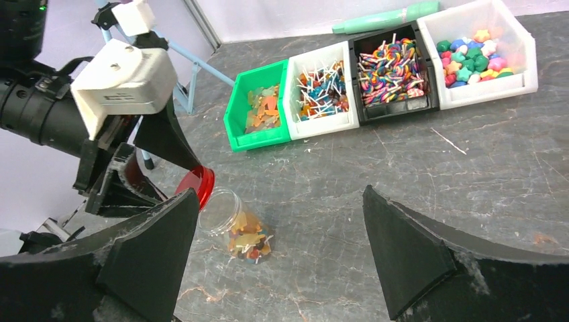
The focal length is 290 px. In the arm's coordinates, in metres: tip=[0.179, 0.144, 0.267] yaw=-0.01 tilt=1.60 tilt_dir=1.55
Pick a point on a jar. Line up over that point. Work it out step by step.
Jar: pixel (228, 221)
Where the gripper would land: (368, 313)
Gap right in the picture ≈ -0.132 m
Gap up in the picture ≈ 0.090 m
Picture right, in the arm's axes = (cos(yaw), sin(yaw)) = (cos(-0.01), sin(-0.01)) = (1.000, -0.010)
Picture up, in the arm's axes = (-sin(yaw), cos(yaw)) = (0.010, 1.000)
Move = gap right * picture right + gap up * picture up = -0.132 * (1.000, -0.010) + 0.090 * (0.010, 1.000) = (-0.131, 0.091) m
New position = tip + move = (0.179, 0.144) + (-0.131, 0.091) = (0.048, 0.235) m
Length of the move = sqrt((-0.131)^2 + 0.091^2) = 0.160 m
Lined up before the move (within 0.02 m)? 0.160 >= 0.02, so no
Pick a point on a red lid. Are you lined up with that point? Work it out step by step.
Red lid: pixel (198, 180)
Where the gripper would land: (368, 313)
Gap right in the picture ≈ -0.130 m
Gap up in the picture ≈ 0.102 m
Picture right, in the arm's axes = (cos(yaw), sin(yaw)) = (cos(-0.01), sin(-0.01)) = (1.000, -0.010)
Picture up, in the arm's axes = (-sin(yaw), cos(yaw)) = (0.010, 1.000)
Move = gap right * picture right + gap up * picture up = -0.130 * (1.000, -0.010) + 0.102 * (0.010, 1.000) = (-0.129, 0.103) m
New position = tip + move = (0.179, 0.144) + (-0.129, 0.103) = (0.050, 0.247) m
Length of the move = sqrt((-0.129)^2 + 0.103^2) = 0.165 m
Lined up (within 0.02 m)? 0.165 >= 0.02, so no
